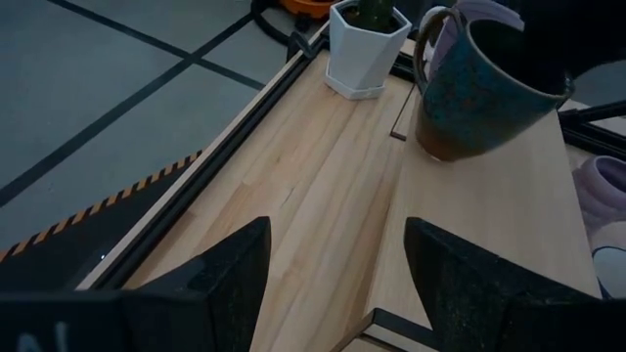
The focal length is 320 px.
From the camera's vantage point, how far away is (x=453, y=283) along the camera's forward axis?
0.078 m

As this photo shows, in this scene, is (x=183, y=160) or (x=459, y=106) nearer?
(x=459, y=106)

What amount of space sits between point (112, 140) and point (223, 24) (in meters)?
1.254

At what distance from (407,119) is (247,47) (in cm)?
184.4

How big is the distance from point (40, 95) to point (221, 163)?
1.712 meters

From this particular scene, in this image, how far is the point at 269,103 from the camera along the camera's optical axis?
0.560m

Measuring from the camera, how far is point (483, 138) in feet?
0.915

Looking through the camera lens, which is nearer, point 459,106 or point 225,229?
point 459,106

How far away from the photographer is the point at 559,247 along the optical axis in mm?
303

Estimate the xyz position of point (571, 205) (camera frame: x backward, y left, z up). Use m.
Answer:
(-0.342, -0.280, -0.029)

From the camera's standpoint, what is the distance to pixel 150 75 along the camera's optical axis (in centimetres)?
180.9

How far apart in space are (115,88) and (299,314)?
1.822 metres

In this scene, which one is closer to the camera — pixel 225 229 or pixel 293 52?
pixel 225 229

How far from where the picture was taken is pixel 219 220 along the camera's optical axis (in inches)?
16.50

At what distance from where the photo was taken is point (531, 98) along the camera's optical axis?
0.232m

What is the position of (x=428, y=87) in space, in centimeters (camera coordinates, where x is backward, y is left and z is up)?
(-30.4, -11.0, 8.8)

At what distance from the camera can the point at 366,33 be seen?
51.2 cm

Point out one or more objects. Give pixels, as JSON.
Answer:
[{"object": "lavender mug", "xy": [478, 15]}]
